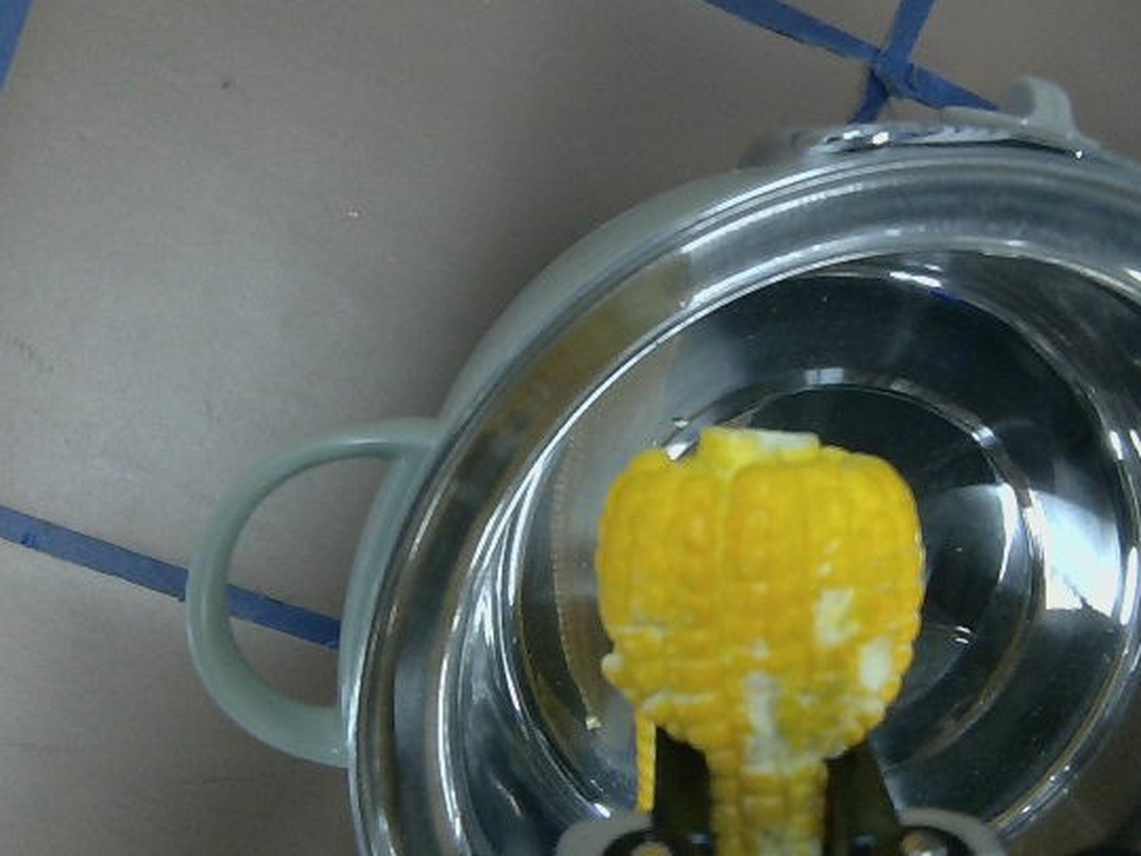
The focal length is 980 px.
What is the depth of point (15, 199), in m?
0.29
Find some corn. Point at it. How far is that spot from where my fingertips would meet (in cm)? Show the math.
Where the fingertips would meet: at (756, 772), depth ≈ 16.0 cm
Corn: at (762, 555), depth ≈ 14.5 cm
Forward = object depth − fingertip depth = 14.5 − 16.0 = -1.5 cm
Right of the fingertips ≈ 0.0 cm
Down from the fingertips ≈ -3.8 cm
Straight-line distance = √(forward² + right² + down²) = √((-1.5)² + 0.0² + (-3.8)²) = 4.1 cm
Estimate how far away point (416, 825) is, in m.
0.20
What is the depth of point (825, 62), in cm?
30.7
